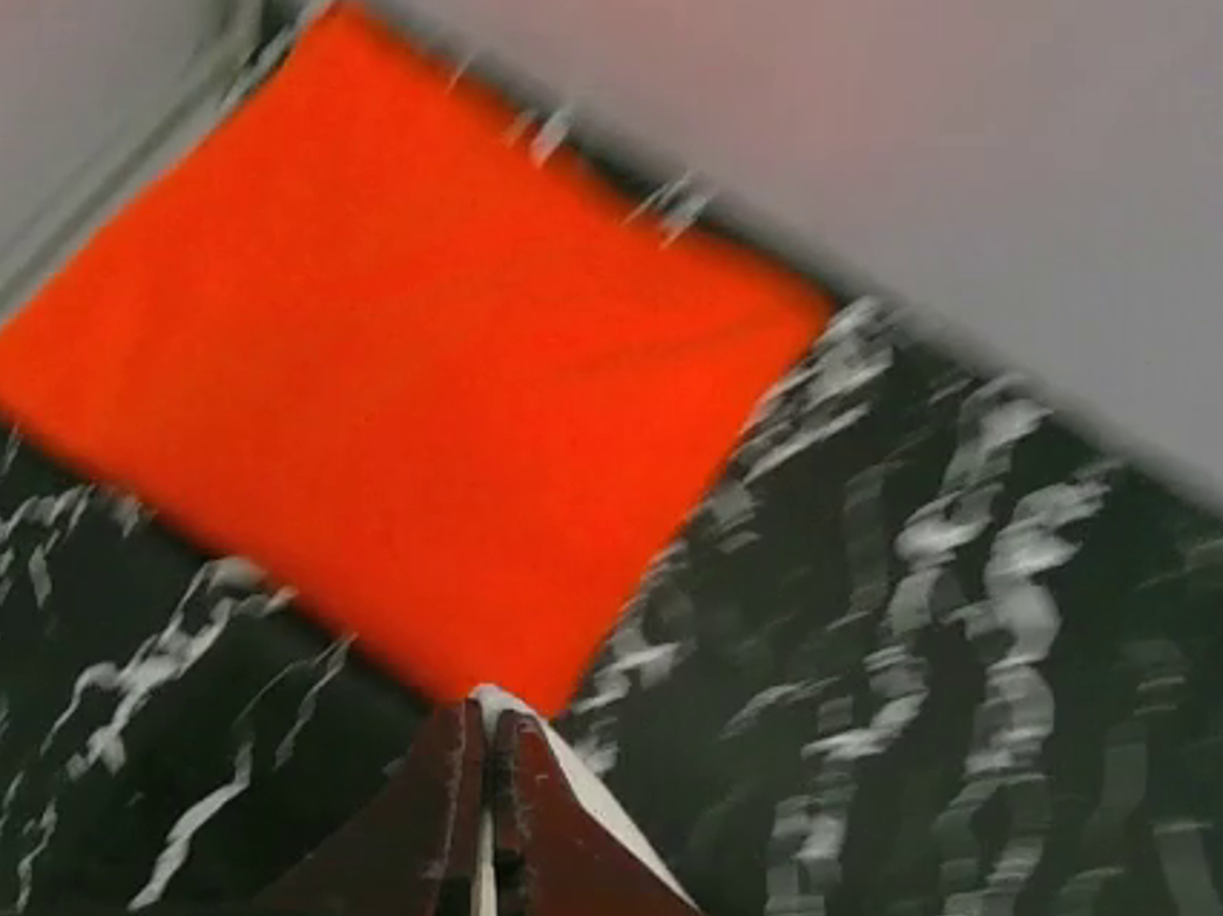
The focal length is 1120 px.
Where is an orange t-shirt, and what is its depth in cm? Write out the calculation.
Pixel: (403, 412)
Edge pixels: (148, 185), (682, 528)
Apparent size = √((682 - 148)² + (528 - 185)²) = 635 px
Real size ≈ 22.6 cm
Depth = focal length × real size / apparent size = 1120 × 22.6 / 635 = 39.9 cm
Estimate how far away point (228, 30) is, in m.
0.49
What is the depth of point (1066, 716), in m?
0.43
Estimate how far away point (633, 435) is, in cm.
39.9
